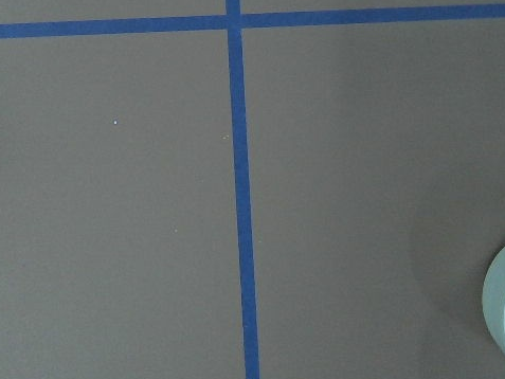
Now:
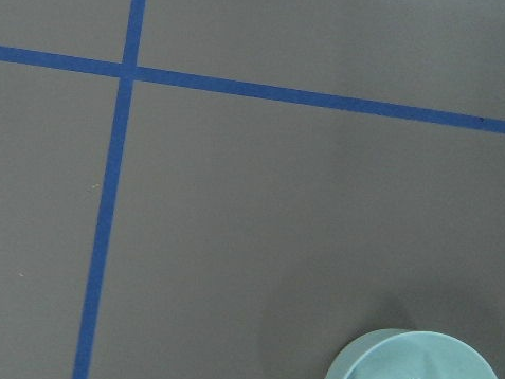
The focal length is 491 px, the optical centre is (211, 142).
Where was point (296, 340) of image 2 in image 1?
[447, 253]
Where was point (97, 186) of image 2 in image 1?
[227, 137]
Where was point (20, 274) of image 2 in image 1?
[172, 231]
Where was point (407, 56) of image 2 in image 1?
out of view
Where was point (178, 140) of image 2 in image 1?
[295, 78]
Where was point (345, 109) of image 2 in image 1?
[459, 16]
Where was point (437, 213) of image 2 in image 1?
out of view
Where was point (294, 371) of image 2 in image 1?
[449, 283]
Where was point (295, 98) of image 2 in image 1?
[406, 15]
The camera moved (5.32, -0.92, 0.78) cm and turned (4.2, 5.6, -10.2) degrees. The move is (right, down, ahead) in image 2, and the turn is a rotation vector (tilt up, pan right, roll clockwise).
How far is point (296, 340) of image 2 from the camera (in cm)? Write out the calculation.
Same point in image 1: (447, 253)
Lens distortion: small
Without the rotation = (447, 253) rotated by (-4.2, -5.6, 10.2) degrees = (369, 322)
Shift in x = 369 − 296 = 73 px
Pixels from centre = 369 − 211 = 158 px
Depth = (focal length × move right − pixels from centre × move ahead) / shift = (491 × 5.32 − 158 × 0.78) / 73 = (2612.12 − 123.24) / 73 = 2488.88 / 73 = 34.1 cm
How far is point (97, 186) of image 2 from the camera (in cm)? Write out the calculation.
Same point in image 1: (227, 137)
Lens distortion: small
Without the rotation = (227, 137) rotated by (-4.2, -5.6, 10.2) degrees = (177, 172)
Shift in x = 177 − 97 = 80 px
Pixels from centre = 177 − 211 = -34 px
Depth = (focal length × move right − pixels from centre × move ahead) / shift = (491 × 5.32 − (-34) × 0.78) / 80 = (2612.12 − (-26.52)) / 80 = 2638.64 / 80 = 33.0 cm
